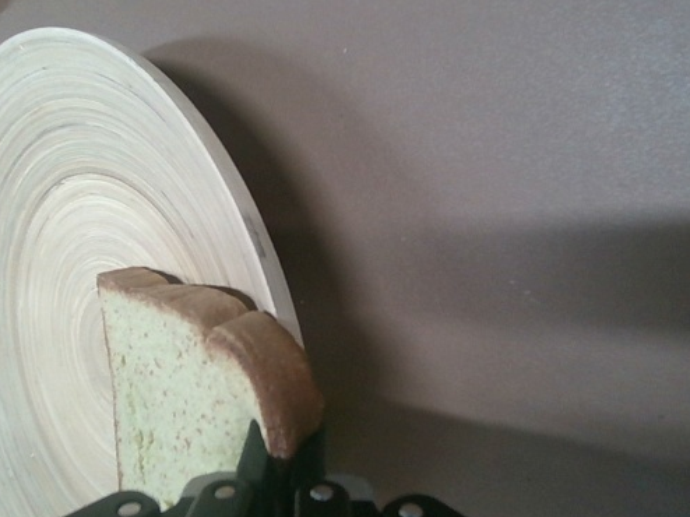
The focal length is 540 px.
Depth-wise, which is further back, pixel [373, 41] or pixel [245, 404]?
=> pixel [373, 41]
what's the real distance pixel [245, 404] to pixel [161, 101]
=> approx. 0.111 m
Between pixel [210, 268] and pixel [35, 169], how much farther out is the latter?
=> approx. 0.062 m
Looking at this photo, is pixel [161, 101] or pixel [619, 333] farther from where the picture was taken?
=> pixel [161, 101]
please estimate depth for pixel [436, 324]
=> approx. 0.180 m
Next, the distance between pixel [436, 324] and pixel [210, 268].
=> approx. 0.085 m
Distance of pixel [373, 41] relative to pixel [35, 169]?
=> approx. 0.186 m
